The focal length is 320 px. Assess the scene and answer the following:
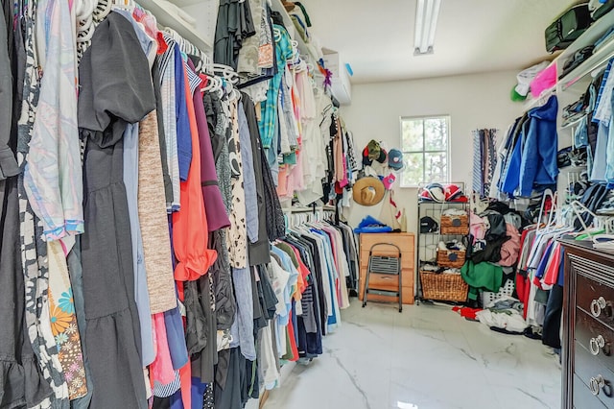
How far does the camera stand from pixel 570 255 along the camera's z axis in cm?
128

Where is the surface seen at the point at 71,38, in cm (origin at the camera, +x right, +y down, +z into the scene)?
(-48, -34, 66)

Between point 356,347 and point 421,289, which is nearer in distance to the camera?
point 356,347

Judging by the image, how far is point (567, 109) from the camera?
2.46 meters

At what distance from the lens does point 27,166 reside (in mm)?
582

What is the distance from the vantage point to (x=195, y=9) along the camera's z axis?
1.48m

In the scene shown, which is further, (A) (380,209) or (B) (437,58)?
(A) (380,209)

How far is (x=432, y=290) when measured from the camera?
3666 mm

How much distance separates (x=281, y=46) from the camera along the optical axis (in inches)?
64.4

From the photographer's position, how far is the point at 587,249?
3.71 ft

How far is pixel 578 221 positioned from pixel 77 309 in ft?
9.25

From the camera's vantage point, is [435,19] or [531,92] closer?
[435,19]

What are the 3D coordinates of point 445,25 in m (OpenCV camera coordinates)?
(1.18, -1.52, 2.75)

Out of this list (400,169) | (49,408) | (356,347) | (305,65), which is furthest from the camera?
(400,169)

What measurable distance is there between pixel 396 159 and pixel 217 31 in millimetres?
3028

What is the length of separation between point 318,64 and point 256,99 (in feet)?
4.71

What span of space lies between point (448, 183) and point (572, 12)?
2027 mm

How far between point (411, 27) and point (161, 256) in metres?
2.84

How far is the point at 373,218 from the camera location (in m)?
4.13

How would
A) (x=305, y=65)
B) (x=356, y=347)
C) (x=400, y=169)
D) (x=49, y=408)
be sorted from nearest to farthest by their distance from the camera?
1. (x=49, y=408)
2. (x=305, y=65)
3. (x=356, y=347)
4. (x=400, y=169)

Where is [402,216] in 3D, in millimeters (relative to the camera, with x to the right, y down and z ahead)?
(1188, 149, 4031)

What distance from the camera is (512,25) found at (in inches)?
108

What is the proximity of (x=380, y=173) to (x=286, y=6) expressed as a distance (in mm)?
2524
